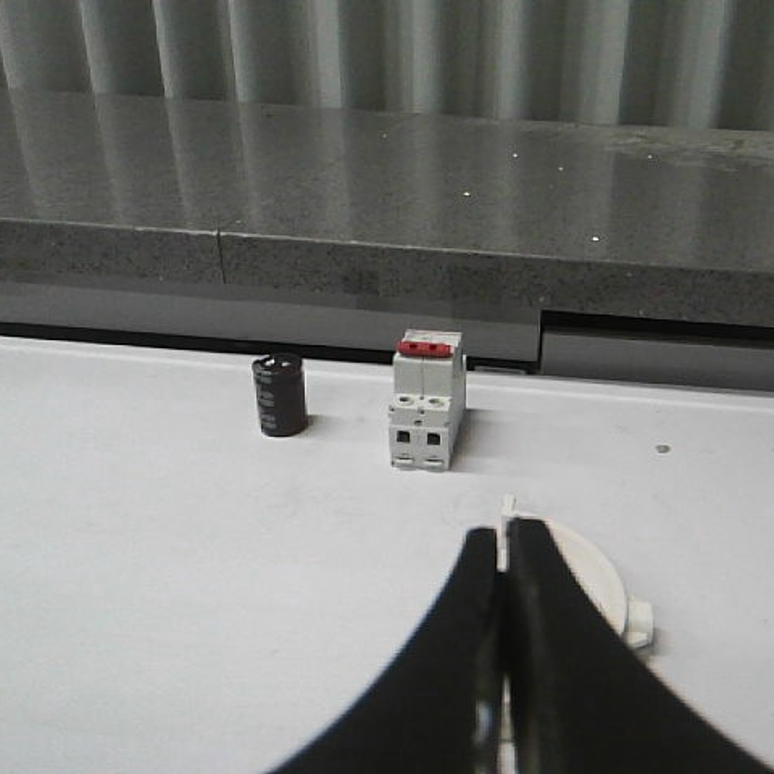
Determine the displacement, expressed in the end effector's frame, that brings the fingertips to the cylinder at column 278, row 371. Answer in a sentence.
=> Move the gripper 14.4 cm to the left, 10.4 cm down and 36.1 cm forward.
